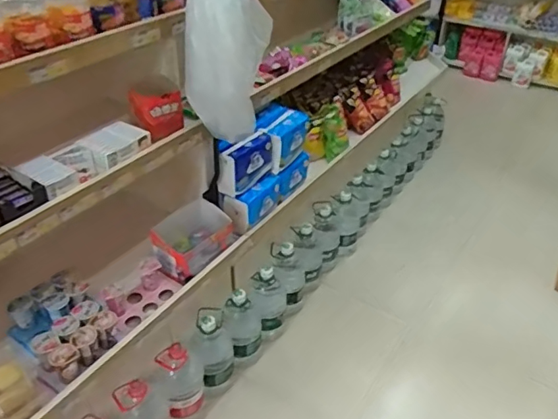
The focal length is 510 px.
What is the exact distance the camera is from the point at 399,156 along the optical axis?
2.781 m

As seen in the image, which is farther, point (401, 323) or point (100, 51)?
point (401, 323)

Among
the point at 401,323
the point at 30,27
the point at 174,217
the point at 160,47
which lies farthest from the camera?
the point at 401,323

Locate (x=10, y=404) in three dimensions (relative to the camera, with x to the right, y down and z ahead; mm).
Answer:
(-596, 434, 1173)

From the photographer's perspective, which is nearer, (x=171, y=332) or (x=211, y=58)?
(x=211, y=58)

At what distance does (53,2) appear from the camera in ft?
4.219

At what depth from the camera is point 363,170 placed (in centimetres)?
254.1

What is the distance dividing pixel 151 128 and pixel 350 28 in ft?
3.979

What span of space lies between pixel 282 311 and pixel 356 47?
4.257 ft

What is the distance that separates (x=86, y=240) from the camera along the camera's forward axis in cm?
174.3

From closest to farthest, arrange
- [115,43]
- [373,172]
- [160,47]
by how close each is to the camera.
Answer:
[115,43]
[160,47]
[373,172]

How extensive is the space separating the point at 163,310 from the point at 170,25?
85.8 cm

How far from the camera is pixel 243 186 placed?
1.765 meters

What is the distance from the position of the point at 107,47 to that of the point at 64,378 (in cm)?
85.5

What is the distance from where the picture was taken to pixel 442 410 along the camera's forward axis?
2420 millimetres

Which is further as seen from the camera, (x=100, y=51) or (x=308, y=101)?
(x=308, y=101)

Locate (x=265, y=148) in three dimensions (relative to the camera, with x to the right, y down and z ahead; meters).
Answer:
(-0.047, -0.212, 1.780)

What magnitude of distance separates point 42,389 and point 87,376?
0.123 m

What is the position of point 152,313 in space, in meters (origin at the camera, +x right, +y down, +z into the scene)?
(-0.369, 0.303, 1.523)

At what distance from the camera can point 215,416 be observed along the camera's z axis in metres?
1.812

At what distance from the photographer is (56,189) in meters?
1.267

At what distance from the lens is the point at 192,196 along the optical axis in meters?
1.757

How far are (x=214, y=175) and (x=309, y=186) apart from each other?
540 mm
